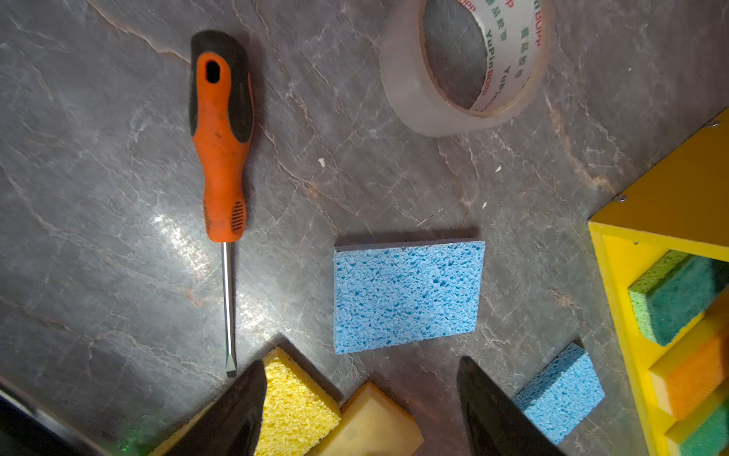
true width of the blue sponge at (x=406, y=288) (cm): 7.5
camera depth of the blue sponge at (x=406, y=288) (cm): 19.4
camera proximity the yellow sponge at (x=302, y=415) vs the tape roll: tape roll
the yellow sponge at (x=302, y=415) to the tape roll at (x=515, y=22) dist (cm): 28.8
